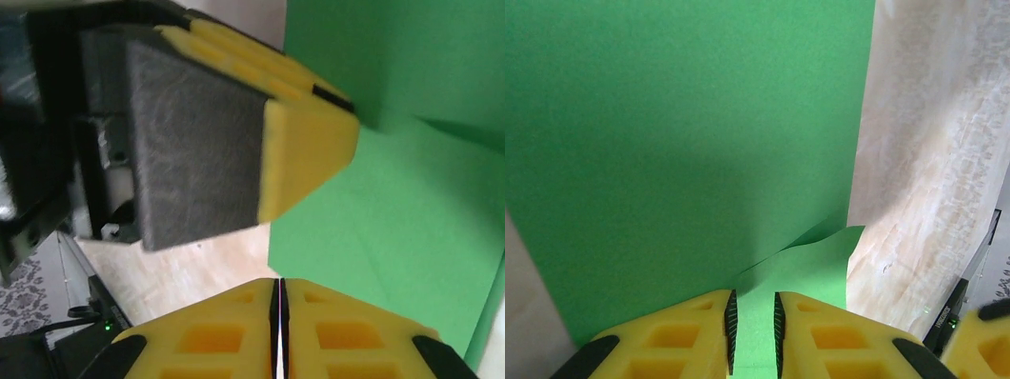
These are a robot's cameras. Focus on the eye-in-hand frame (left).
Q: Along the line the hand is pointing, how far ahead of the fingertips does the paper @ [432, 46] lie? Answer in meters.
A: It's 0.041 meters.
Q: State the lateral offset of the paper @ [432, 46] with respect to the gripper tips. Answer in meters.
A: Just about 0.043 meters to the right.
